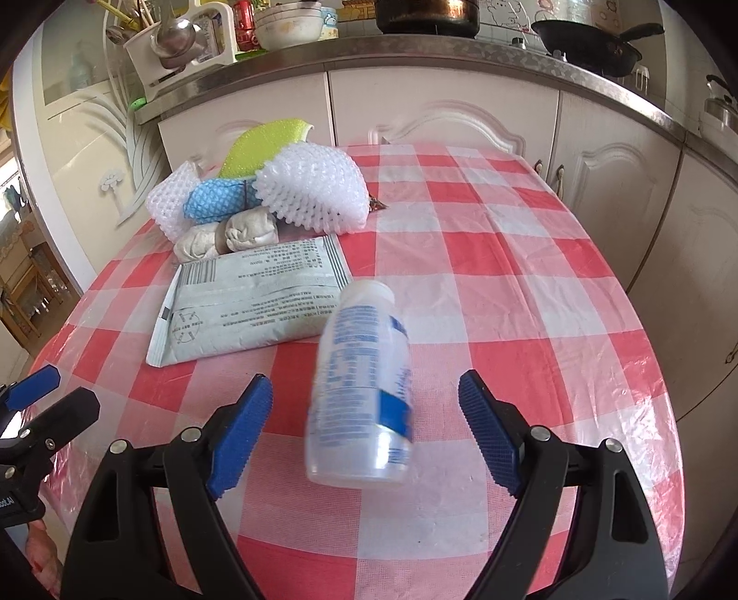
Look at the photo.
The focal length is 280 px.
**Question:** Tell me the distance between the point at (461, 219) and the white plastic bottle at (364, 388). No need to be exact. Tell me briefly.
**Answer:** approx 202 millimetres

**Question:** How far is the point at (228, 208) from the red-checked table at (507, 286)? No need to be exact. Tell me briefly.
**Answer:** ~233 millimetres

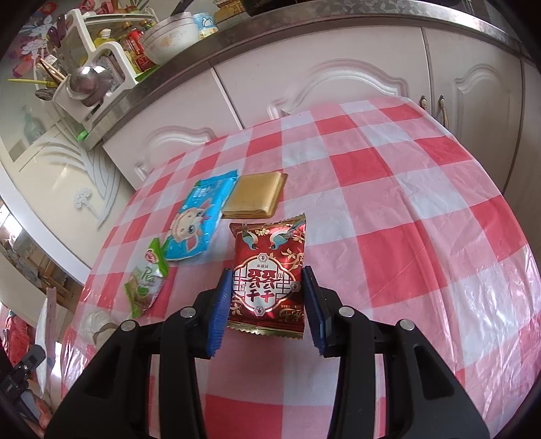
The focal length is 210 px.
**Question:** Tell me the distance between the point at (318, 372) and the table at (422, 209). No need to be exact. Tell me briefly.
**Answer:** approx 140 millimetres

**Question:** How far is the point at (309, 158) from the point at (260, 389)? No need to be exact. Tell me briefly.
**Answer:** ~229 millimetres

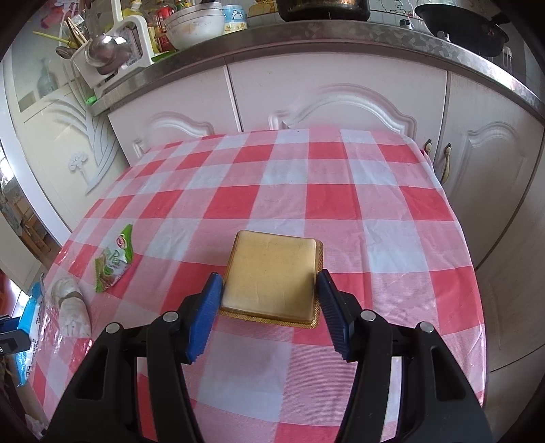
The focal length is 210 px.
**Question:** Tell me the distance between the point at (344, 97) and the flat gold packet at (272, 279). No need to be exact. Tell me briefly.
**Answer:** approx 335 millimetres

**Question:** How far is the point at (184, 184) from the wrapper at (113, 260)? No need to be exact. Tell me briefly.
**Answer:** ~155 millimetres

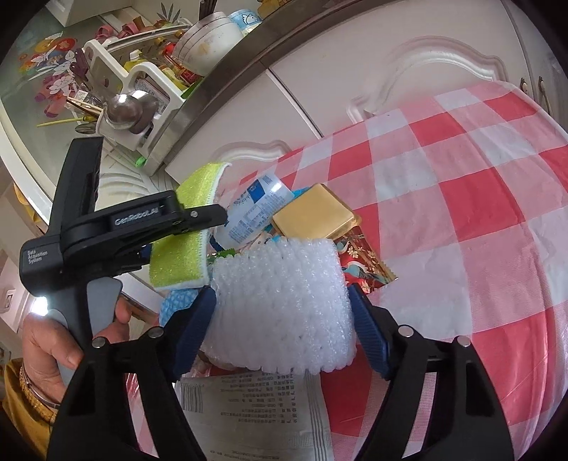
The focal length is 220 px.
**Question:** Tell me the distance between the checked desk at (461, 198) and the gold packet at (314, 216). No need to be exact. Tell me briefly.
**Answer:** approx 120 millimetres

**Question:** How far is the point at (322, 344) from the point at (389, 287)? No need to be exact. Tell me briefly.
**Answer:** ~59 millimetres

